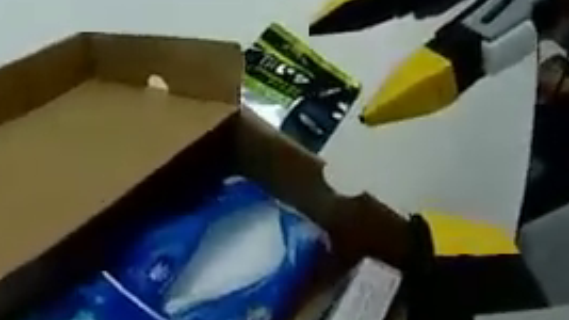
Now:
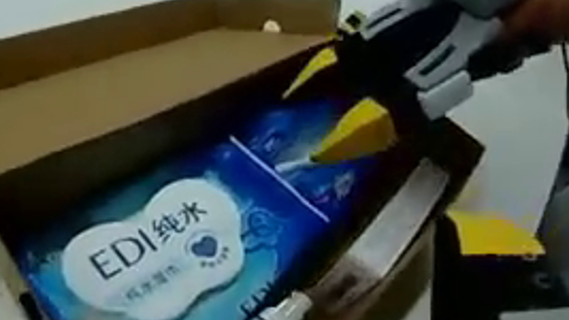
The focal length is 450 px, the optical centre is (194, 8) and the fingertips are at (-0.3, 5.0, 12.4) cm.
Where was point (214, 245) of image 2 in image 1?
out of view
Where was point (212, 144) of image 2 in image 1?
[79, 286]
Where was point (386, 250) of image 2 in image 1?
out of view
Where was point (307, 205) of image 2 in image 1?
out of view
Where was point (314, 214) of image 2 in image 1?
out of view
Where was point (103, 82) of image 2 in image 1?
out of view
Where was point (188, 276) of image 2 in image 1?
out of view
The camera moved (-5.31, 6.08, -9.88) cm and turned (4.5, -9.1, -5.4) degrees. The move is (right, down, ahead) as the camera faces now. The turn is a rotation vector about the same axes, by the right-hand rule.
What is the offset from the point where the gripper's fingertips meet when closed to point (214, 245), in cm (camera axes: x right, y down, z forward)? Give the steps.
Same point in image 1: out of view, so can't triangulate
Depth ≈ 22.8 cm
Right of the camera ≈ 1.1 cm
Down from the camera ≈ 13.3 cm
Offset = (right, down, depth) - fingertips = (1.1, 13.3, 22.8) - (-0.3, 5.0, 12.4) = (1.4, 8.3, 10.4) cm
Between the fingers? no
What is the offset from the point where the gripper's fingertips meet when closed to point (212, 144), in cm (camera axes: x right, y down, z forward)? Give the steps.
Same point in image 1: (79, 286)
Lens distortion: too large to triangulate
Depth ≈ 28.7 cm
Right of the camera ≈ 1.2 cm
Down from the camera ≈ 8.9 cm
Offset = (right, down, depth) - fingertips = (1.2, 8.9, 28.7) - (-0.3, 5.0, 12.4) = (1.5, 3.9, 16.3) cm
Between the fingers? no
